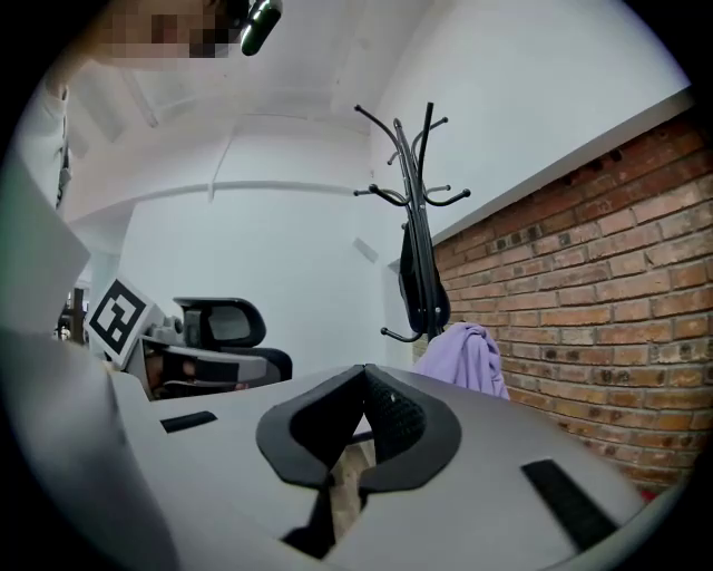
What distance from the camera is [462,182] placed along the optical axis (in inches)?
21.25

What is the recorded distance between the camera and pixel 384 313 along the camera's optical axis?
1139 millimetres

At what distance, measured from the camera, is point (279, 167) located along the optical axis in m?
1.176

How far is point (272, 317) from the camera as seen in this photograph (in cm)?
104.6

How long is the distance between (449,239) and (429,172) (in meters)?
0.357

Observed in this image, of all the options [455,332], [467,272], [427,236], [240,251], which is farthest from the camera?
[240,251]

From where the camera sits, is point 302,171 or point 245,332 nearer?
point 245,332

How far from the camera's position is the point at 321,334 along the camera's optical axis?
1.121 metres

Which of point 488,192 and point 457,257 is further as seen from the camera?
point 457,257

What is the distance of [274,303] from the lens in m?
1.066

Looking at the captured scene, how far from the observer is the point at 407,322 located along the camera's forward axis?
1.164m

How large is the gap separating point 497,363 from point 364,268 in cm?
113.6

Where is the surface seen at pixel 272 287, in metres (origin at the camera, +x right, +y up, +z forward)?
(-0.620, -0.026, 1.081)

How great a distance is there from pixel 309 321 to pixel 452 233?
3.313ft

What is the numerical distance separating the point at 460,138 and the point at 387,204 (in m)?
0.720

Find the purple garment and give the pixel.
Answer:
[462, 358]

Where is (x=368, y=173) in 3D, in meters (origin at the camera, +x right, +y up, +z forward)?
(0.056, 1.033, 1.415)

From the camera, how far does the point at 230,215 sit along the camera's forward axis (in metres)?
1.055
